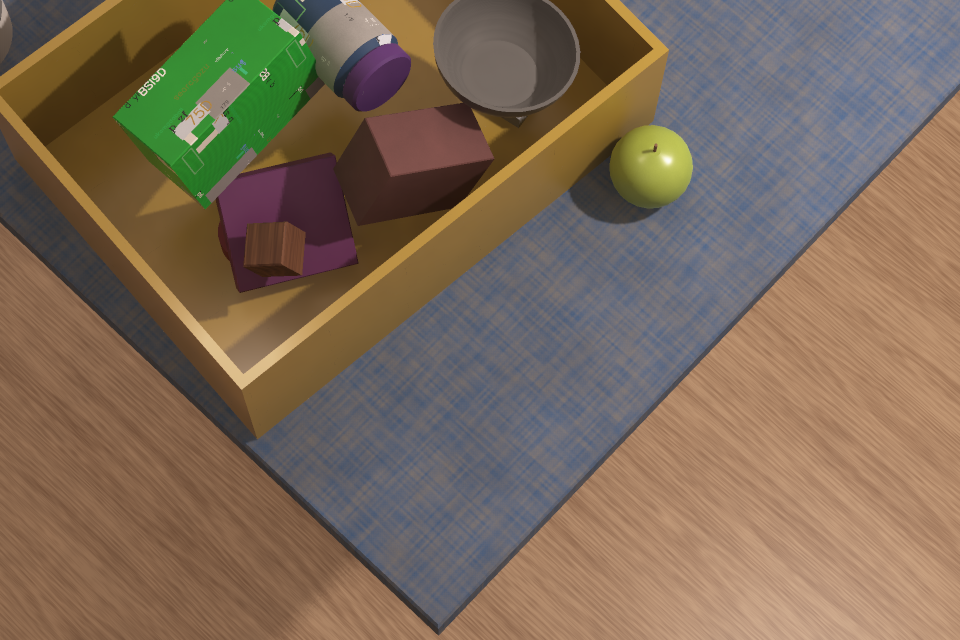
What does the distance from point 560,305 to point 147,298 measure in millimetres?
310

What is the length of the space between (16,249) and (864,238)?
107.7 centimetres

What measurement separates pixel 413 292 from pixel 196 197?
0.173 metres

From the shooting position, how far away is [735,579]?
2.396 m

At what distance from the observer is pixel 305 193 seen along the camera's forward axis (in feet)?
4.867

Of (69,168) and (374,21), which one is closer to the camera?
(374,21)

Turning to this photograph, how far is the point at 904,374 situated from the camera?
2487 mm

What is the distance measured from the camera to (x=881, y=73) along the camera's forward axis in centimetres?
159.2

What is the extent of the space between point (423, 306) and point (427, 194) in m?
0.097

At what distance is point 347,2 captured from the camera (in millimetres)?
1450

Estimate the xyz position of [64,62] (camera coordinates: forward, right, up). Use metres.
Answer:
(1.479, -0.308, 0.191)

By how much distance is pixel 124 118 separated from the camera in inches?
55.54

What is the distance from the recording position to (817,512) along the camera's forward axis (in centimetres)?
242.5

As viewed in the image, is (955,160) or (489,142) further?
(955,160)

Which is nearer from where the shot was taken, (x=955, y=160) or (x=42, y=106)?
(x=42, y=106)

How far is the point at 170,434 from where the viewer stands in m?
2.447

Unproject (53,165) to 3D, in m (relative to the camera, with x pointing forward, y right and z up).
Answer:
(1.424, -0.304, 0.110)
